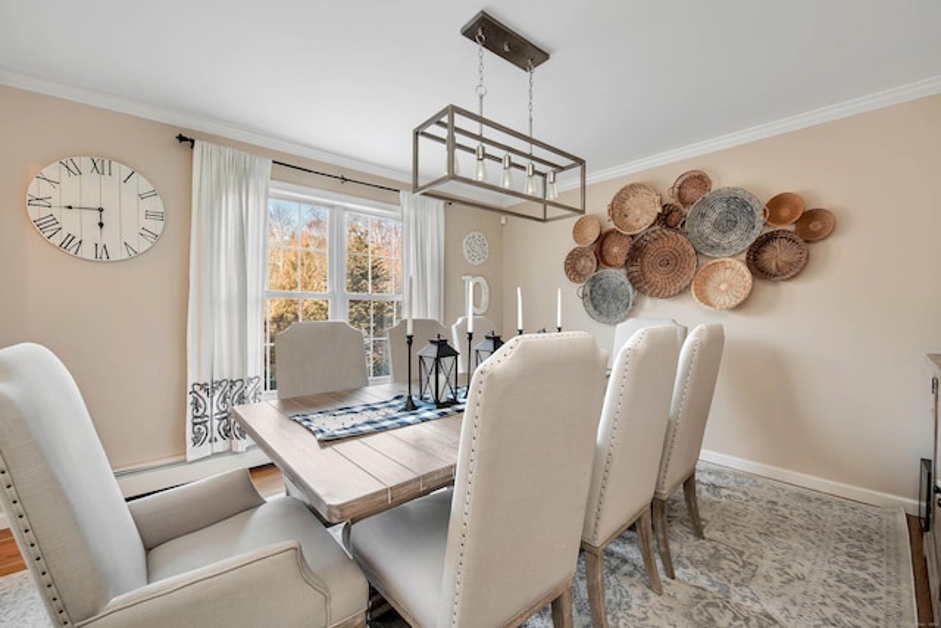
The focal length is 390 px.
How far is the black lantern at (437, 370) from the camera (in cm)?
178.1
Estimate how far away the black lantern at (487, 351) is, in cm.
196.0
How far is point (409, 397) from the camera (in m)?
1.718
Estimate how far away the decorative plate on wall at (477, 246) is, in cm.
431.2
